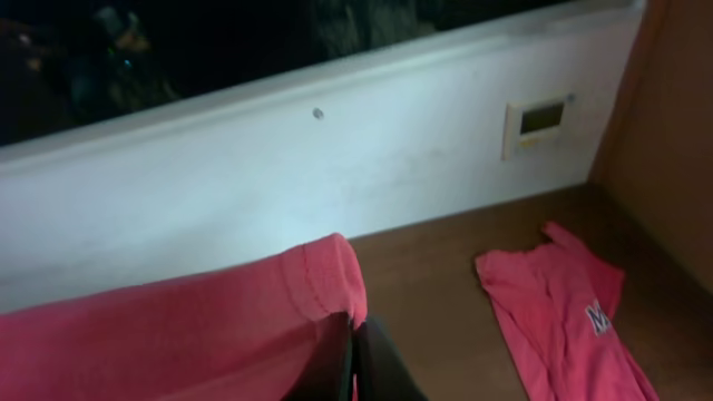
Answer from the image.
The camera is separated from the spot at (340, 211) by 77.8 cm.
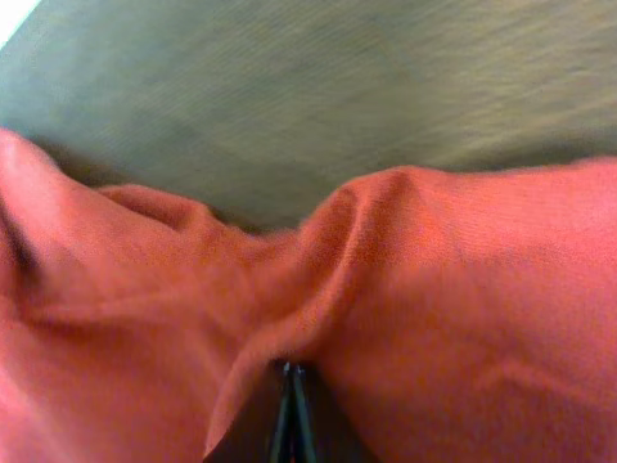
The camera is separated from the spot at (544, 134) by 7.6 cm.
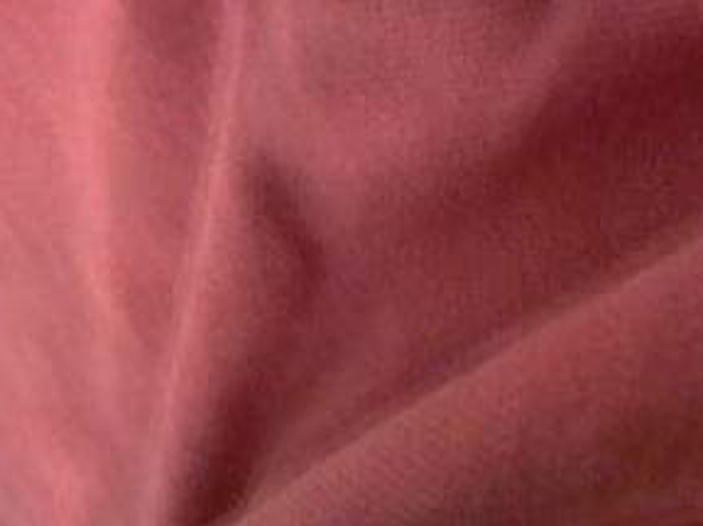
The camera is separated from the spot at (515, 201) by 9.6 cm.
